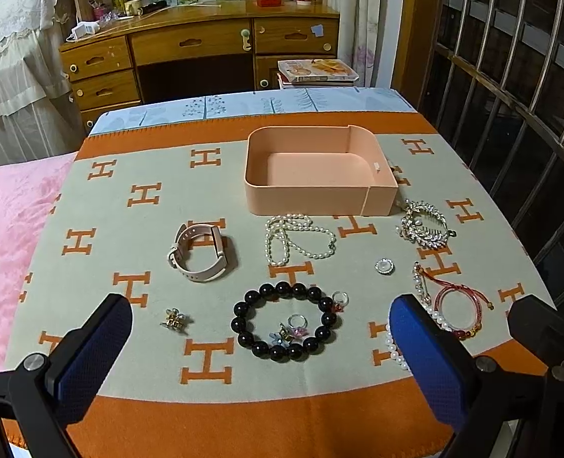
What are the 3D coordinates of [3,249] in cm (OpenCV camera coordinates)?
(-59.6, 5.8, 46.1)

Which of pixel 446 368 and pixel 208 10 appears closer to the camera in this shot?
pixel 446 368

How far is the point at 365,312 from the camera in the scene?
287 mm

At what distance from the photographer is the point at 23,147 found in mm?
1060

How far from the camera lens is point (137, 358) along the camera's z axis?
0.25 meters

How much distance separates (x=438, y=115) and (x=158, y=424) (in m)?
1.09

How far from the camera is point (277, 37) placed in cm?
102.5

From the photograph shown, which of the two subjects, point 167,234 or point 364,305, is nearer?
point 364,305

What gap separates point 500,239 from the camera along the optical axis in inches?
13.54

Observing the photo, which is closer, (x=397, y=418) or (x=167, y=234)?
(x=397, y=418)

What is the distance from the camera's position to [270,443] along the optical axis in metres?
0.21

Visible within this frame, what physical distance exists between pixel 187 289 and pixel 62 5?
1.51 meters

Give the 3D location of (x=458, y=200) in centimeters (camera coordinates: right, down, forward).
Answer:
(25.6, -3.7, 39.1)

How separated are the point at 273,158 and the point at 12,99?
1336 millimetres

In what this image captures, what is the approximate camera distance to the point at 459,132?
0.80 metres

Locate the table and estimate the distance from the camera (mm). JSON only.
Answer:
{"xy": [209, 436], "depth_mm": 209}

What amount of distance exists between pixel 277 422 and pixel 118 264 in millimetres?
239

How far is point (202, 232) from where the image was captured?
13.51 inches
